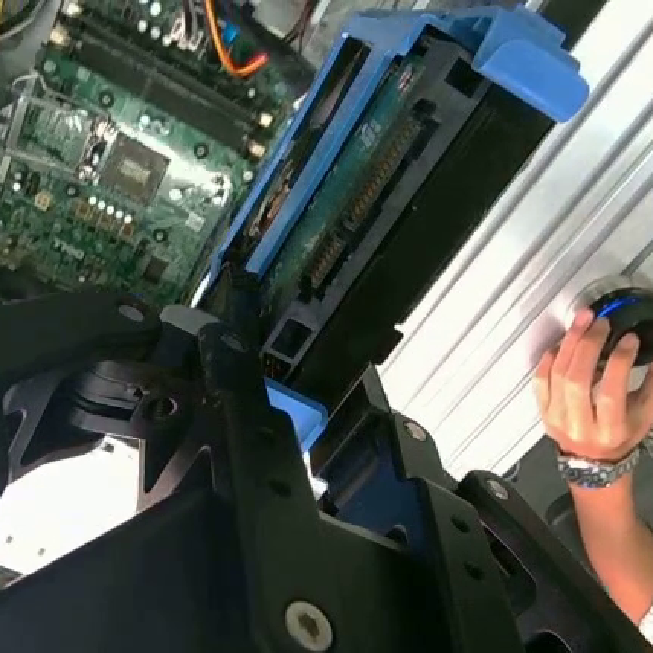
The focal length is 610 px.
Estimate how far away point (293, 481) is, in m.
0.083
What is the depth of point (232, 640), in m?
0.063
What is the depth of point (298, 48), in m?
0.361
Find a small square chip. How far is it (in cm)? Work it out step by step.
Location: (135, 168)
Opposite edges: (108, 157), (159, 182)
Size in pixels = √((159 - 108)² + (182 - 157)²) = 57 px
True size ≈ 4.1 cm
Depth = focal length · true size / size in pixels = 610 · 4.1 / 57 = 43.9 cm
